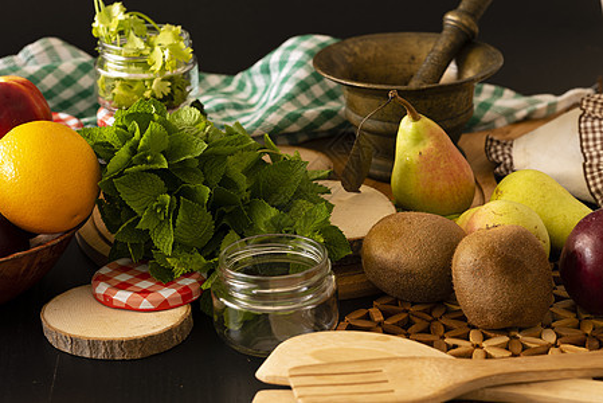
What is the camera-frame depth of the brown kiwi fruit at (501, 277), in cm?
76.9
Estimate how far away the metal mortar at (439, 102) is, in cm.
99.2
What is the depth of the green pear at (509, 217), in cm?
83.2
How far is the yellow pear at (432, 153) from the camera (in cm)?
89.9
